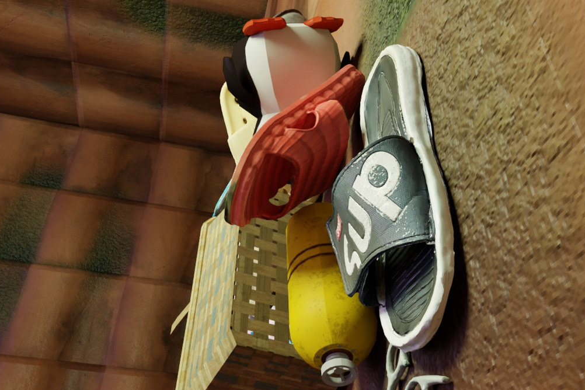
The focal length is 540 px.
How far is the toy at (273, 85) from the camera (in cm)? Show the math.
Edges: (225, 123), (340, 18)
True size ≈ 19.0 cm
Size in pixels = √((340 - 225)² + (123 - 18)²) = 156 px
Distance = focal length · true size / size in pixels = 540 · 19.0 / 156 = 65.8 cm
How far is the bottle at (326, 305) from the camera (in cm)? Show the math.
Edges: (289, 219), (354, 379)
True size ≈ 14.4 cm
Size in pixels = √((354 - 289)² + (379 - 219)²) = 173 px
Distance = focal length · true size / size in pixels = 540 · 14.4 / 173 = 44.9 cm
